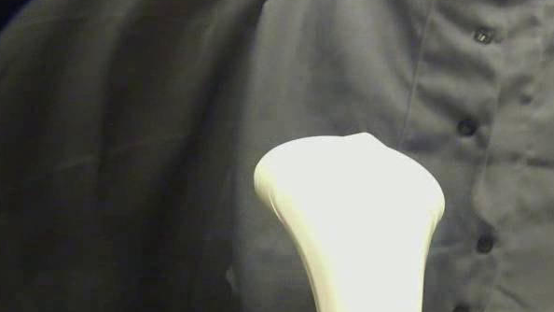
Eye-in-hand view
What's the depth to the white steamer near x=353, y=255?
105 mm.
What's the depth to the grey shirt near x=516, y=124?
193 mm.
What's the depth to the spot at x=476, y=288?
205 mm.
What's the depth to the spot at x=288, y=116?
284 mm.
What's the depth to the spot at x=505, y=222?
196 mm.
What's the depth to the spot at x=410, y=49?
234 mm.
